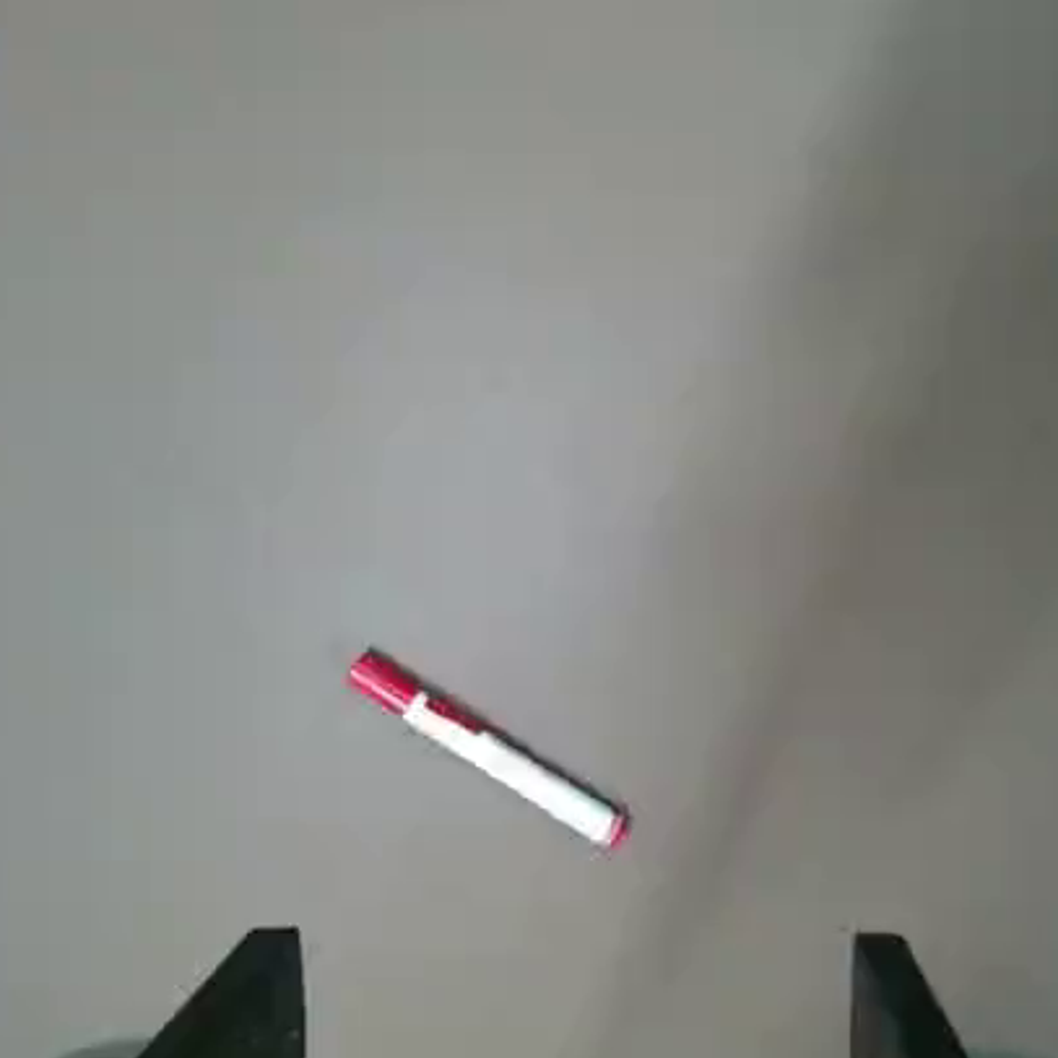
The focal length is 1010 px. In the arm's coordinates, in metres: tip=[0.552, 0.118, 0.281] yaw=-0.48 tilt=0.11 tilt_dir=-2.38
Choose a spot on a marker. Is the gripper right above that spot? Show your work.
Marker: at (380, 677)
Spot straight below the gripper: (649, 596)
Error right in the picture ~ -0.115 m
Error up in the picture ~ -0.034 m
Picture right, in the arm's axes = (cos(yaw), sin(yaw)) = (cos(-0.48), sin(-0.48)) = (0.887, -0.462)
Picture up, in the arm's axes = (-sin(yaw), cos(yaw)) = (0.462, 0.887)
Move = error right * picture right + error up * picture up = -0.115 * (0.887, -0.462) + (-0.034) * (0.462, 0.887) = (-0.118, 0.023) m
Target = tip + move = (0.552, 0.118) + (-0.118, 0.023) = (0.434, 0.141) m
Length of the move = sqrt((-0.118)**2 + 0.023**2) = 0.120 m
Lined up (within 0.02 m)? 0.120 >= 0.02, so no
